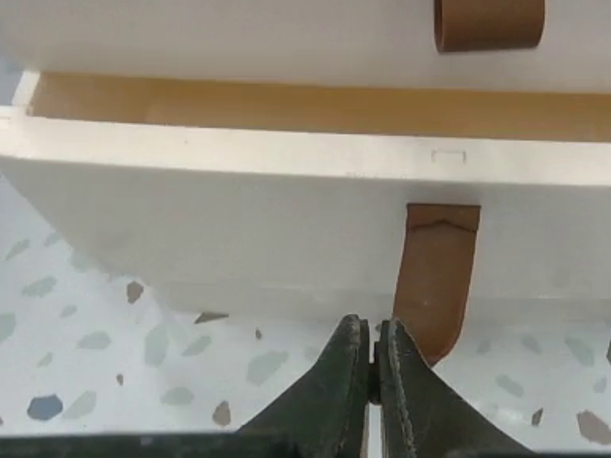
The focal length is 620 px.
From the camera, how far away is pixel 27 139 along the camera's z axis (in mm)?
167

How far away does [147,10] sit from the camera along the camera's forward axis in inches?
6.17

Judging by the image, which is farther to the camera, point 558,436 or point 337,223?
point 558,436

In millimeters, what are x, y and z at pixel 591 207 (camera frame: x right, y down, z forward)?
(72, -6, 150)

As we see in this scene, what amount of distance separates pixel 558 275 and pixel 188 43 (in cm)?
12.8

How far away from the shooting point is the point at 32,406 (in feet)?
0.971

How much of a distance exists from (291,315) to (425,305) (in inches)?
6.26

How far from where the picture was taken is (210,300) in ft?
0.980

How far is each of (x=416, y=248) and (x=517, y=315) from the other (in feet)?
0.511

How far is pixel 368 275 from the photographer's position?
20.1 centimetres

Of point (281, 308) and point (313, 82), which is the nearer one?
point (313, 82)

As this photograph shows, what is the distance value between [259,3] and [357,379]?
0.093m

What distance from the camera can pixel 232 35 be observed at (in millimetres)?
160

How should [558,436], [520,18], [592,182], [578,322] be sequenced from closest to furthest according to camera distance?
[520,18] → [592,182] → [558,436] → [578,322]

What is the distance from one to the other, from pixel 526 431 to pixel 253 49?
20.4 cm

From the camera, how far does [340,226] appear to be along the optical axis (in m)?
0.171

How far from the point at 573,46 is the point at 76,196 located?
138 mm

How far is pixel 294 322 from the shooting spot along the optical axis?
303mm

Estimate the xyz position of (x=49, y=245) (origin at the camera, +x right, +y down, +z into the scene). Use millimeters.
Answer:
(-131, 9, 338)

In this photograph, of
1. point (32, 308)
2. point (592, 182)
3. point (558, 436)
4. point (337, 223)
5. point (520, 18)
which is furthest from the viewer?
point (32, 308)

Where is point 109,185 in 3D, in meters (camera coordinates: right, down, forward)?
(-0.051, -0.011, 0.170)

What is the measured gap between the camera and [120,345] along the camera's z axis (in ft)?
1.006

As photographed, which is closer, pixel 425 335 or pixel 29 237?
pixel 425 335
